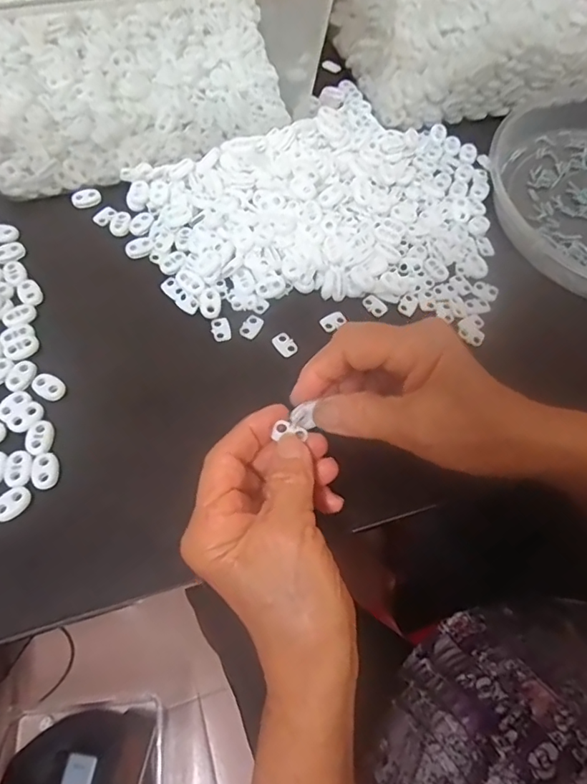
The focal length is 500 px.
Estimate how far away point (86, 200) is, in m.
0.402
